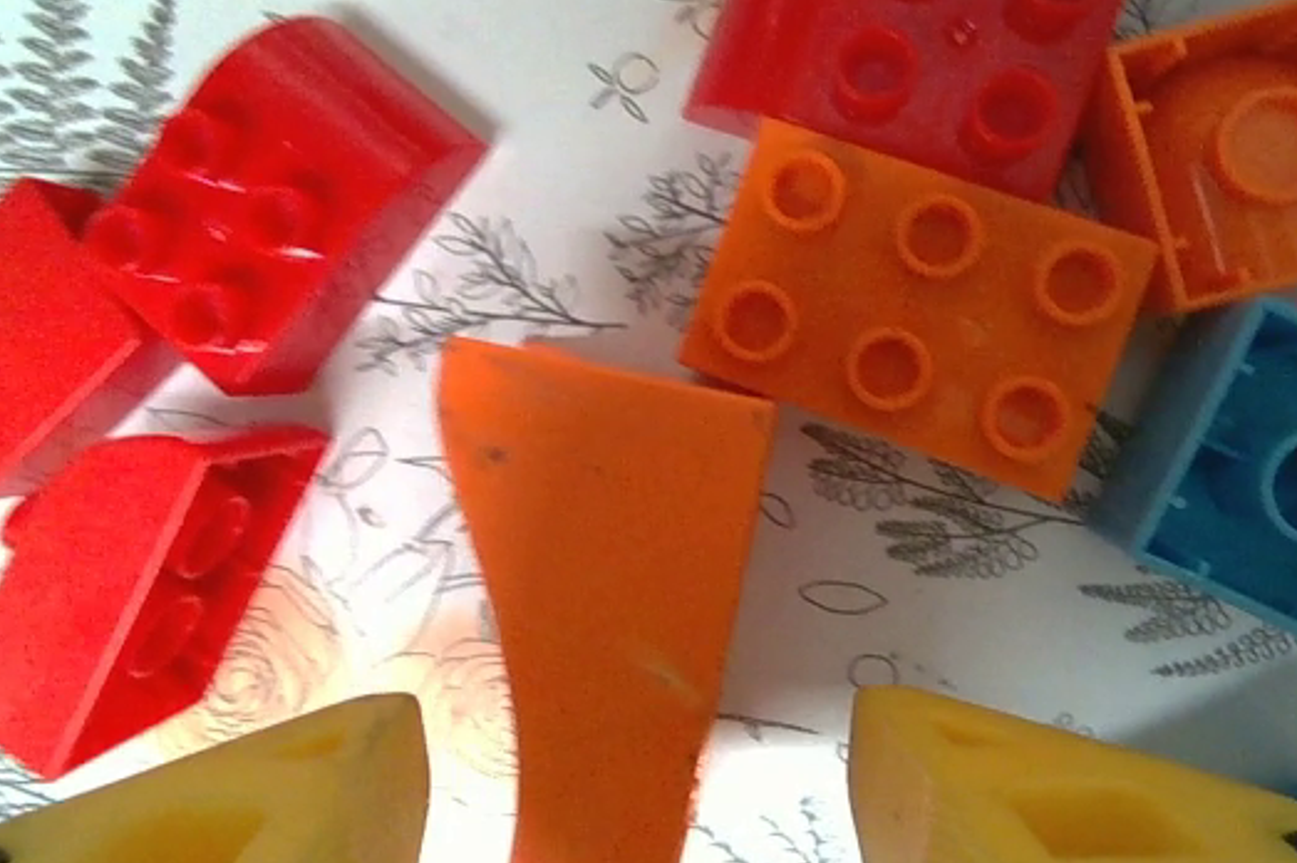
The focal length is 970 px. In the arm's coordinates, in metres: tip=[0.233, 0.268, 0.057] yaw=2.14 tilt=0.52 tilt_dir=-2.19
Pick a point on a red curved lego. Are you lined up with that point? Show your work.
Red curved lego: at (115, 608)
Spot straight below the gripper: (663, 693)
Error right in the picture ≈ -0.069 m
Error up in the picture ≈ 0.007 m
Picture right, in the arm's axes = (cos(yaw), sin(yaw)) = (cos(2.14), sin(2.14)) = (-0.539, 0.842)
Picture up, in the arm's axes = (-sin(yaw), cos(yaw)) = (-0.842, -0.539)
Move = error right * picture right + error up * picture up = -0.069 * (-0.539, 0.842) + 0.007 * (-0.842, -0.539) = (0.031, -0.062) m
Goal = tip + move = (0.233, 0.268) + (0.031, -0.062) = (0.264, 0.206) m
Length of the move = sqrt(0.031^2 + (-0.062)^2) = 0.069 m
Lined up (within 0.02 m)? 0.069 >= 0.02, so no
